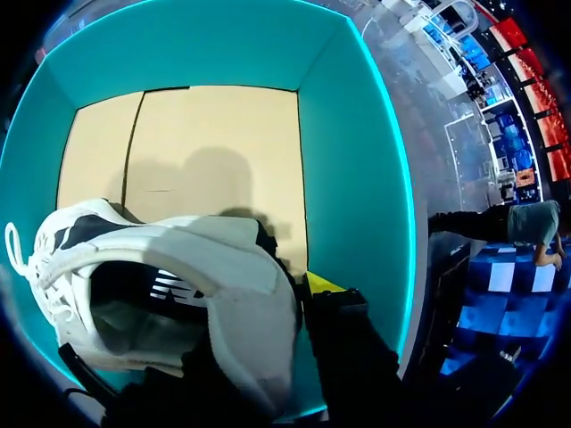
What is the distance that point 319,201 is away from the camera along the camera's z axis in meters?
0.18

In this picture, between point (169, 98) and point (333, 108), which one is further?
point (169, 98)

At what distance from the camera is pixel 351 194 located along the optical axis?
5.29 inches

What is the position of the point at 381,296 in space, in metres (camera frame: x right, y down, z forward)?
(0.060, 0.058, 0.100)

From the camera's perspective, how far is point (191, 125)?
7.11 inches

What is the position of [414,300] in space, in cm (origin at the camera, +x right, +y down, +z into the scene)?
(25.2, 18.6, 27.9)

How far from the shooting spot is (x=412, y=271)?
8.4 cm

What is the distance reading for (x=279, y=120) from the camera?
0.706 ft

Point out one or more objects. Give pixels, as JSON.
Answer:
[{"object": "shoe", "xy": [169, 276]}]

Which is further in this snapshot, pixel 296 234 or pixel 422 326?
pixel 422 326

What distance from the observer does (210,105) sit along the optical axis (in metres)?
0.19

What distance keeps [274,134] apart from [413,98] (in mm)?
1505

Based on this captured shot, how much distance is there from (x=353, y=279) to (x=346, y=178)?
0.08m

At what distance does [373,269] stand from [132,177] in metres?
0.24

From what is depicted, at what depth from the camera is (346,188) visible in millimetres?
140

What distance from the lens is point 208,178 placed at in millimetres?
184

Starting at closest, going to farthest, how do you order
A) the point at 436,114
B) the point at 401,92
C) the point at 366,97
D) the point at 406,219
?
the point at 406,219, the point at 366,97, the point at 401,92, the point at 436,114
